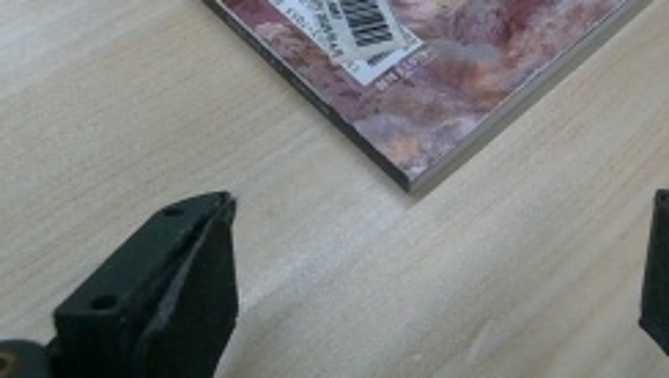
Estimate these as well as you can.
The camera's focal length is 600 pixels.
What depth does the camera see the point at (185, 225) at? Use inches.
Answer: ~3.2 in
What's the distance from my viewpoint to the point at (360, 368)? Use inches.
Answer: ~4.5 in
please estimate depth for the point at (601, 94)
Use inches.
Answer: ~5.7 in
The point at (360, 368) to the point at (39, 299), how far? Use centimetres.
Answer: ~6.4 cm
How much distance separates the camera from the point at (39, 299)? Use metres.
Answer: ~0.122 m
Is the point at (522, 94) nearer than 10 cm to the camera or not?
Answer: no
